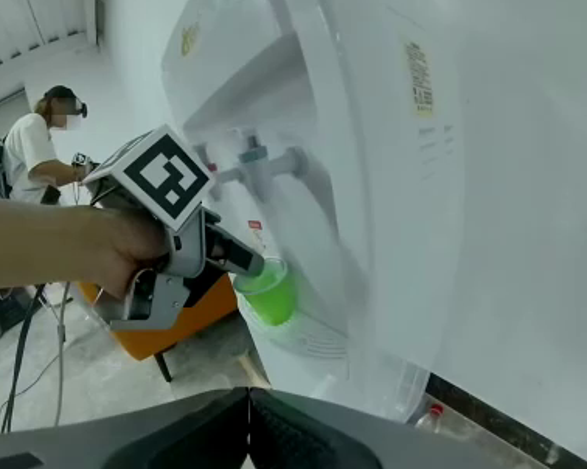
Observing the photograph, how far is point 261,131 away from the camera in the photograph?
0.777 ft

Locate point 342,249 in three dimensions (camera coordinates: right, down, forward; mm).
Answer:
(38, 11, 181)

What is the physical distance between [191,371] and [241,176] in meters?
0.816

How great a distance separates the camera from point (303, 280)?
0.286 metres

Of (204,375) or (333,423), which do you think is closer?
(333,423)

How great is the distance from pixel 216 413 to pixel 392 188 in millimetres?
176

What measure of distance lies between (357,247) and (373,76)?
115 mm

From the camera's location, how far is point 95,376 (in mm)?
754

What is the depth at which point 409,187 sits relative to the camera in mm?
192

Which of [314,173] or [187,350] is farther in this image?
[187,350]

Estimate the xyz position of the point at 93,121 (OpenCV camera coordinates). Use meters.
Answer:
(-2.142, -1.375, 2.005)

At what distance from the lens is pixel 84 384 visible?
707mm

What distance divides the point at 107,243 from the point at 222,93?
0.569 feet

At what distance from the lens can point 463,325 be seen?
40.1 cm

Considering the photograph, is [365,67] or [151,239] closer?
[365,67]

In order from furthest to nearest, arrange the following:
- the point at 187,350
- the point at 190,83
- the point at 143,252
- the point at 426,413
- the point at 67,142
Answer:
the point at 67,142 > the point at 187,350 > the point at 426,413 > the point at 190,83 > the point at 143,252

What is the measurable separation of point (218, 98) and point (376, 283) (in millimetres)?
229

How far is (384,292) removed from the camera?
195 millimetres

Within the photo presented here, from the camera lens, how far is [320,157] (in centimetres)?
19.8

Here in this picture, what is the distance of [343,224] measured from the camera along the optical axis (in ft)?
0.564

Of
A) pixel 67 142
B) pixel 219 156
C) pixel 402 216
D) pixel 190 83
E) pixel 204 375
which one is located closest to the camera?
pixel 402 216

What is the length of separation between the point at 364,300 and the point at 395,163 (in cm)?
10.7

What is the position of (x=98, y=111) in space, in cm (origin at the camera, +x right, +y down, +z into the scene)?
(-208.1, -149.4, 200.4)
